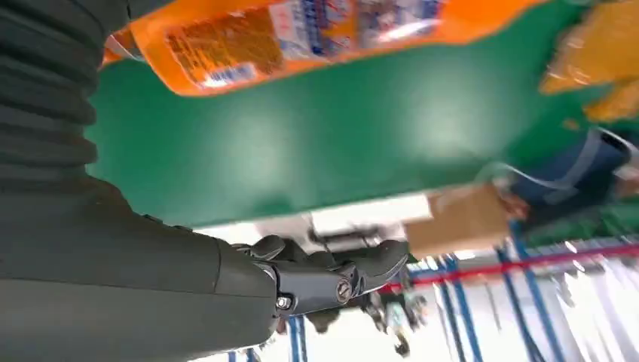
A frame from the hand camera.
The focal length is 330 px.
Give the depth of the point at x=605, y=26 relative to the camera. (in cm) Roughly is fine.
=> approximately 28 cm
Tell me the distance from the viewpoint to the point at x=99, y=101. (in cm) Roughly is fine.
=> approximately 28 cm
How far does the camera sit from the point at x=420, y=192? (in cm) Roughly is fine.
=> approximately 64 cm
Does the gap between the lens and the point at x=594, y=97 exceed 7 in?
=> yep
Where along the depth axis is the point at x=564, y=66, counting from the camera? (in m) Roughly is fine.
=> approximately 0.32 m
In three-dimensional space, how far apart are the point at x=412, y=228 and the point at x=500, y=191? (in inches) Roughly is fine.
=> approximately 8 in
